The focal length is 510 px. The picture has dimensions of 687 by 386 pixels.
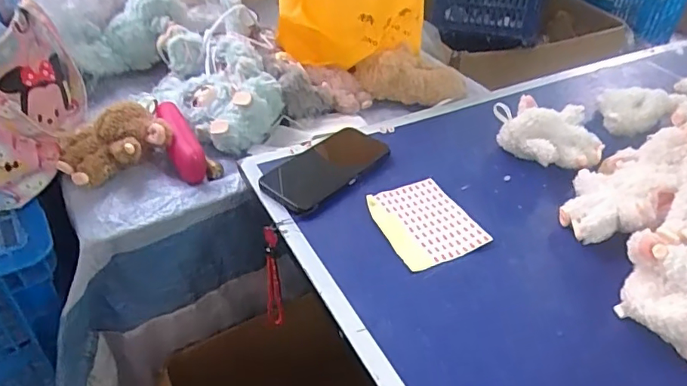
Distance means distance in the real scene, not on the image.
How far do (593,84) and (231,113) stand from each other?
0.603 meters

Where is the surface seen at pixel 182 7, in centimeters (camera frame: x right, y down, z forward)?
(-25.3, -29.2, 80.3)

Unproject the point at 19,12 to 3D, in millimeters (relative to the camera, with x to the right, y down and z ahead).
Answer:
(-346, -193, 548)

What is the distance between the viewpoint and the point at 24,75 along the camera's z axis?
1.894ft

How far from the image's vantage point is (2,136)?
0.545m

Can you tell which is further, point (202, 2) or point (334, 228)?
point (202, 2)

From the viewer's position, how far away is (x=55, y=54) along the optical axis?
61.8 cm

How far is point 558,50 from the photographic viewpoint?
155.1cm

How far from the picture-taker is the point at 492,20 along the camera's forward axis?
5.425 ft

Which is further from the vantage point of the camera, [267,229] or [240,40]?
[240,40]

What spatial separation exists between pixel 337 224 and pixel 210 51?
360mm

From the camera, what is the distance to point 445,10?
176.8 centimetres

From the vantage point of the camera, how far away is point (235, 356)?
748mm

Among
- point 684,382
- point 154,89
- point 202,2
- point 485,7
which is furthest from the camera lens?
point 485,7

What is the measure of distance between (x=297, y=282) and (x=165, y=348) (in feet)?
0.655

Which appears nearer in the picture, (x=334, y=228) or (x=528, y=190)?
(x=334, y=228)

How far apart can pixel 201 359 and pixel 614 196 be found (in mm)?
587

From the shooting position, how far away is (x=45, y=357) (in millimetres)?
604

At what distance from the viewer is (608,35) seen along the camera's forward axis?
4.991ft

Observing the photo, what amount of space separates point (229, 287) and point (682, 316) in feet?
1.734

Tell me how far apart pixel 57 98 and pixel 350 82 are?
1.308ft

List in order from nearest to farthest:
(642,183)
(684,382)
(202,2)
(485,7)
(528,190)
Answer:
1. (684,382)
2. (642,183)
3. (528,190)
4. (202,2)
5. (485,7)

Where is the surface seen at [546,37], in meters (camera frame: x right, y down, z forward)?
(0.703, -0.537, 1.736)
